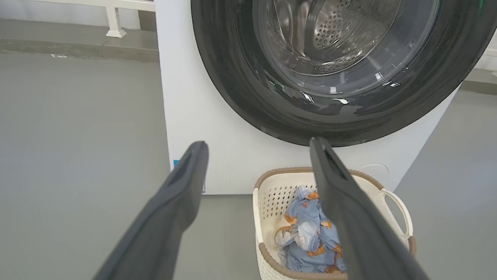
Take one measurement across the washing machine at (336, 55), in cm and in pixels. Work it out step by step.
True size ≈ 52.3 cm
Edge pixels: (159, 55), (480, 55)
Apparent size = 480 − 159 = 321 px
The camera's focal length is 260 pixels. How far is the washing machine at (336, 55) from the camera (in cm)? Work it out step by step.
Depth = focal length × true size ÷ apparent size = 260 × 52.3 ÷ 321 = 42.4 cm
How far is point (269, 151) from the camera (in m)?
0.545
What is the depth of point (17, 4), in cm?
109.4
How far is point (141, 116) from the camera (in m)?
0.825
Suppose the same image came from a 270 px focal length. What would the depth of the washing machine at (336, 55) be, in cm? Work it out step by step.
Depth = focal length × true size ÷ apparent size = 270 × 52.3 ÷ 321 = 44.0 cm
